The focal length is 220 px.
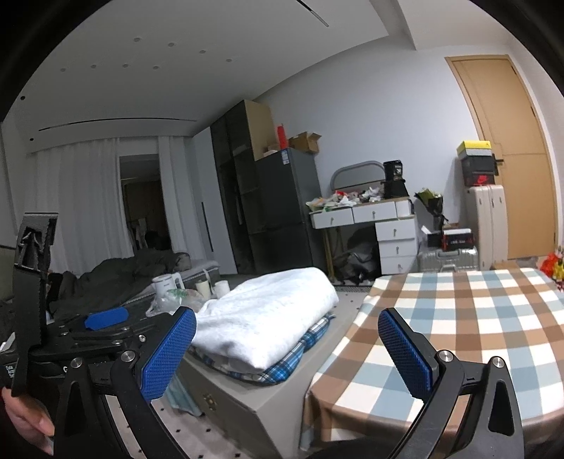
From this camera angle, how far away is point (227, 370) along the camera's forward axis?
31.3 cm

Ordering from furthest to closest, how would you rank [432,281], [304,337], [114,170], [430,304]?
[114,170]
[432,281]
[430,304]
[304,337]

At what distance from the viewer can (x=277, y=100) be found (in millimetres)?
2343

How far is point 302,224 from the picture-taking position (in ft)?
6.539

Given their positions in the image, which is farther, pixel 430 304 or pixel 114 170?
pixel 114 170

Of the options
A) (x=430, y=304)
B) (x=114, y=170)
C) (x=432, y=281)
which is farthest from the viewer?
(x=114, y=170)

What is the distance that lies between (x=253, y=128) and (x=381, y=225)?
1.733 metres

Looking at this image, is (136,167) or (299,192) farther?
(136,167)

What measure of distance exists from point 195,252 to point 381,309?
278.7 centimetres

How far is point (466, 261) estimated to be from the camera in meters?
1.037

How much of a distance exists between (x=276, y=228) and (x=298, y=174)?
57.4cm

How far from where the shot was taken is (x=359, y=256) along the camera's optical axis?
1.865m

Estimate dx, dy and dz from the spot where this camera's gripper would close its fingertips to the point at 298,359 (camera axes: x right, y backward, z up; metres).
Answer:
(0.016, -0.193, -0.153)

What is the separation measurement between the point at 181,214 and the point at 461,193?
3298mm

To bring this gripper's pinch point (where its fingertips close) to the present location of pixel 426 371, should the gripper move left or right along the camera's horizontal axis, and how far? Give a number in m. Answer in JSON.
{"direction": "right", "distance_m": 0.056}

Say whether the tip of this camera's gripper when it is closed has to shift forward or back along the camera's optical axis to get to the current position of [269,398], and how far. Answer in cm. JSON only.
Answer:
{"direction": "forward", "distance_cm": 13.6}

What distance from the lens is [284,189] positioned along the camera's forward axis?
201.3 centimetres

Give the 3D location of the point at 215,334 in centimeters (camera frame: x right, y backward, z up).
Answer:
(-11.4, -30.7, -14.2)

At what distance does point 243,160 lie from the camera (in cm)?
231.6

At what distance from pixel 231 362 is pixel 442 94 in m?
2.499

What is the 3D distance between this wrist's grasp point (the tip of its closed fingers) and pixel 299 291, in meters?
0.269

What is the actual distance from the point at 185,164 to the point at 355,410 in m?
3.292

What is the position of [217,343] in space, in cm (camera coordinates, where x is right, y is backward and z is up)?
(-10.8, -29.6, -15.2)

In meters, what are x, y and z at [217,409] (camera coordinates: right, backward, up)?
(-0.152, -0.352, -0.355)

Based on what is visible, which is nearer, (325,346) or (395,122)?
(325,346)

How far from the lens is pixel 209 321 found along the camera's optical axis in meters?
0.339

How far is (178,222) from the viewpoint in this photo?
2.671m
